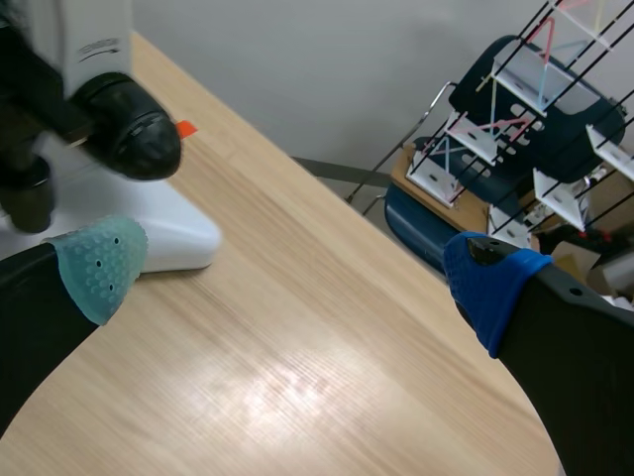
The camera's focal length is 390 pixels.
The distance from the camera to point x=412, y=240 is 96.5 cm.
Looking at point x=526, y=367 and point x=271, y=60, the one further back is point x=271, y=60.
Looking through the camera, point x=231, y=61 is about 106.6 cm away.
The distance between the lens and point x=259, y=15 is 97.5 cm.
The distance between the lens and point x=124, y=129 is 22.1 cm.
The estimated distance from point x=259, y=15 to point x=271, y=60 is 13.7 cm.
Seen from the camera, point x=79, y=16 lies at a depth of 19.4 cm.
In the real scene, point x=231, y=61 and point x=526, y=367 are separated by 114.5 cm, point to point.
